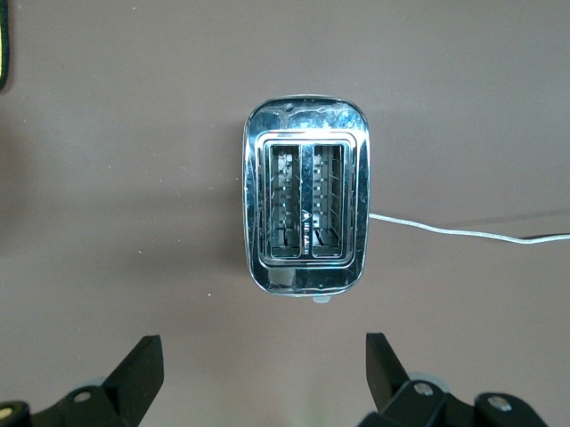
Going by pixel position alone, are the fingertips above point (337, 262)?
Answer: no
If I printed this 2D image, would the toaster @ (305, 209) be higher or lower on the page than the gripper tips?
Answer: higher
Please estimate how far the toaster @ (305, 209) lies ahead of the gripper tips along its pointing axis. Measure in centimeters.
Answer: 26.8
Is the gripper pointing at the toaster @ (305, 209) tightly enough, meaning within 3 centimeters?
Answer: no
